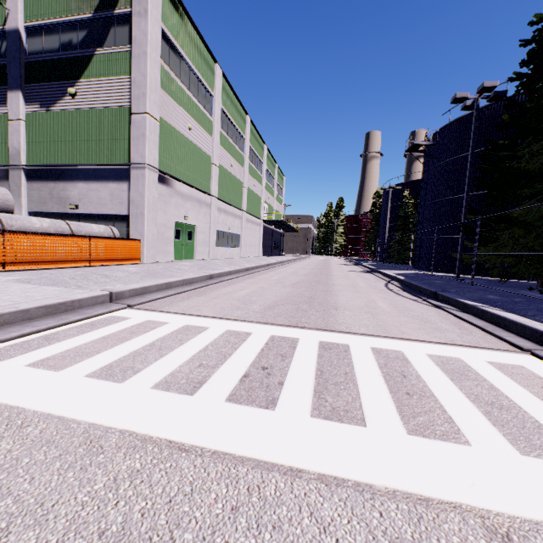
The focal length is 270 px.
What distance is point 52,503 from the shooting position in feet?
4.30

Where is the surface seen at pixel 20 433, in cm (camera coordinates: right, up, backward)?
(-163, -105, -176)

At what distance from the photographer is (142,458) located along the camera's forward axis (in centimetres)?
161

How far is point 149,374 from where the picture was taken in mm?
2641

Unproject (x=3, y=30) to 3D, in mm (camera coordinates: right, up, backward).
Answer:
(-15120, 13587, -15336)

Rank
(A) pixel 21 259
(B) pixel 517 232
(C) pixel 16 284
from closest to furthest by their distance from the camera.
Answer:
1. (C) pixel 16 284
2. (A) pixel 21 259
3. (B) pixel 517 232

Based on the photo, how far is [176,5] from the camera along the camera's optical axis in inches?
613

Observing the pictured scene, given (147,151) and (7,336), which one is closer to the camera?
(7,336)

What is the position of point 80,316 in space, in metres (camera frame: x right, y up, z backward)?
(-2.99, -0.70, -4.25)

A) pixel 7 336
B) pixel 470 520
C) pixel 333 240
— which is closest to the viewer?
pixel 470 520

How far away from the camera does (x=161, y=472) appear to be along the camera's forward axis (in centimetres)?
153

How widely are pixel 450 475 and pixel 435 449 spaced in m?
0.22

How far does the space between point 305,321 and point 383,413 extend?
274cm

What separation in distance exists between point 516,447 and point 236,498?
1954mm

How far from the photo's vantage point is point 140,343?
344 cm

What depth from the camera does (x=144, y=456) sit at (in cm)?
163

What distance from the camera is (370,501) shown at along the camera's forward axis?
1.42 metres

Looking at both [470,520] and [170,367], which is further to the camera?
[170,367]

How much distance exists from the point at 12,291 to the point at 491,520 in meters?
6.78

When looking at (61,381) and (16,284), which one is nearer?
(61,381)

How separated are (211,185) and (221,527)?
22320 millimetres

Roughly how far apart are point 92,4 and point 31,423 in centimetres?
2068

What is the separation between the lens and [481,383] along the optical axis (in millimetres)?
2840
